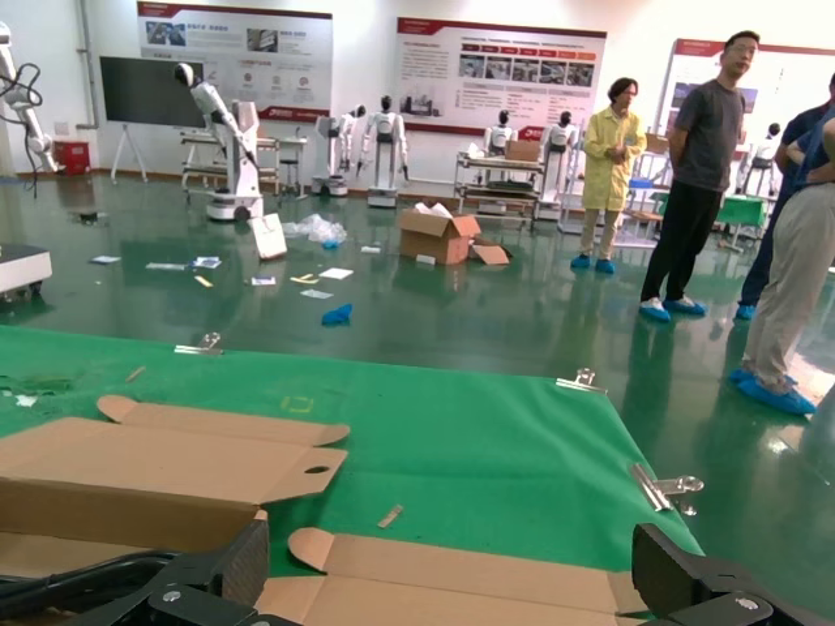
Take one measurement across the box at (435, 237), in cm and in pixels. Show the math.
Real span ≈ 62.1 cm
Edge pixels: (401, 234), (470, 241)
Span in pixels = √((470 - 401)² + (241 - 234)²) = 69 px
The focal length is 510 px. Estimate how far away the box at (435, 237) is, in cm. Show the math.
Distance = focal length · real span / span in pixels = 510 · 62.1 / 69 = 459.0 cm
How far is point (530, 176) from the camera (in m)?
6.541
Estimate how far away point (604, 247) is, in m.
4.859
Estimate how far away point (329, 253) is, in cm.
456.1
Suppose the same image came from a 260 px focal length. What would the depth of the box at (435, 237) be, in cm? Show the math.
Distance = focal length · real span / span in pixels = 260 · 62.1 / 69 = 234.0 cm
